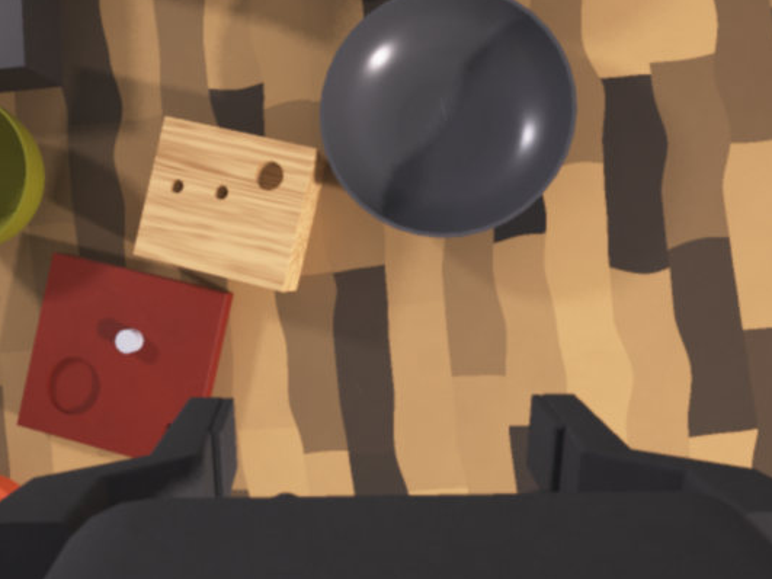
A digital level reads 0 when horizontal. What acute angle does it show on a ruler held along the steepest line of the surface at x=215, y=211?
0 degrees.
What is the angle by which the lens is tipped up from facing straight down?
4 degrees.
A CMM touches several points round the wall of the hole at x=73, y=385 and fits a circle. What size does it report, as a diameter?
46 mm.
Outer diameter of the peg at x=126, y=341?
17 mm.
